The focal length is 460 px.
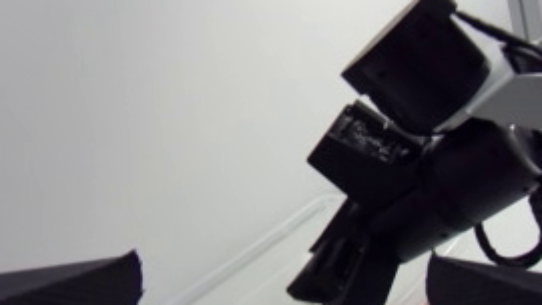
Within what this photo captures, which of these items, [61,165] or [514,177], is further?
[61,165]

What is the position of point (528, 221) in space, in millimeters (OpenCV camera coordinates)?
(377, 103, 586)

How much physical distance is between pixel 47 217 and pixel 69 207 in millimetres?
34

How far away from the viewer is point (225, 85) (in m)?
0.71

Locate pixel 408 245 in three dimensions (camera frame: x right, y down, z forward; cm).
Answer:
(8.3, 5.6, 26.1)

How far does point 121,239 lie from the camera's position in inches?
24.57

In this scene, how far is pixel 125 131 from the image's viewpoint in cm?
61.6

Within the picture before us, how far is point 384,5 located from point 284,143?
1.298 ft

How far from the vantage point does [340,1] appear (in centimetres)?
84.2

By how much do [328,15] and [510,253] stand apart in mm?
532

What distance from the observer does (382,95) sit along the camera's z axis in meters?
0.22

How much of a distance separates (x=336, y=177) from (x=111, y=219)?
0.45 m

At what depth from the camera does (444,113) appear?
21.1 centimetres

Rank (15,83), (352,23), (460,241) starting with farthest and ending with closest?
(352,23)
(460,241)
(15,83)

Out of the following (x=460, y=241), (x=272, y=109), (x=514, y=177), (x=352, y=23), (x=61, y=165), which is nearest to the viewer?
(x=514, y=177)

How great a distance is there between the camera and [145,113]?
63.3cm

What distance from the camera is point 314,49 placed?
2.656 ft

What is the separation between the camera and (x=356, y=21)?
87.0 centimetres

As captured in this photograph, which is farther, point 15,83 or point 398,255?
point 15,83

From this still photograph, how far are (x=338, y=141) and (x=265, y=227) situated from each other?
21.33 inches

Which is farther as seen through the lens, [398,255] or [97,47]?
[97,47]

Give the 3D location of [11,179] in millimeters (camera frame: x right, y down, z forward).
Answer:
(-338, 36, 522)

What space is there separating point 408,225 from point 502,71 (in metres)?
0.10
